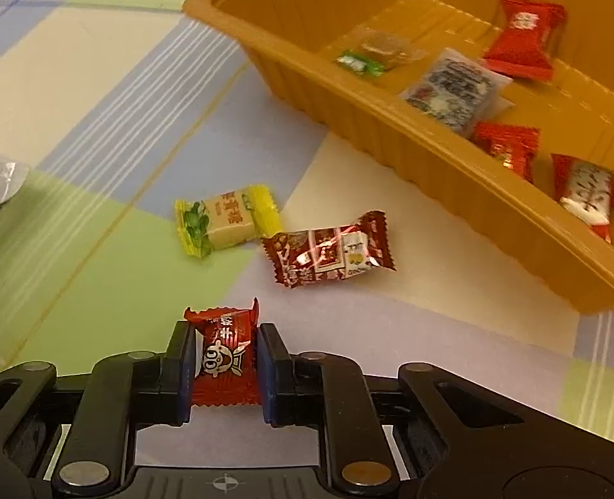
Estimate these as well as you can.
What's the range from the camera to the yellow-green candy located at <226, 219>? 8.2 inches.
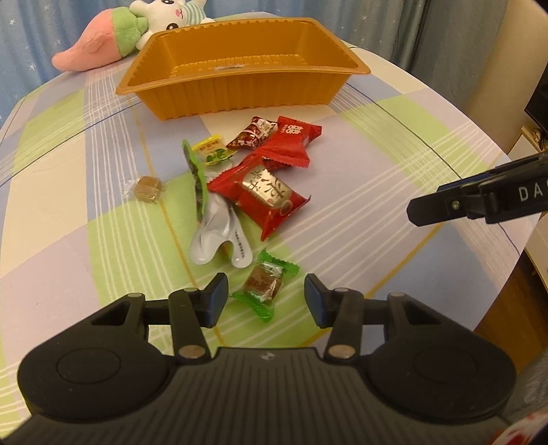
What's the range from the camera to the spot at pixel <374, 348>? 5.7 inches.
